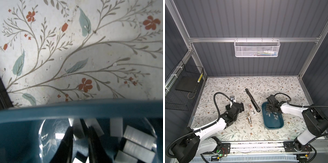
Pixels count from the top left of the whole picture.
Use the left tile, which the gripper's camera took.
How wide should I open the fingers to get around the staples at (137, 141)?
About 0.012 m, judging by the image.

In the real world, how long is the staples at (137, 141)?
About 0.031 m.

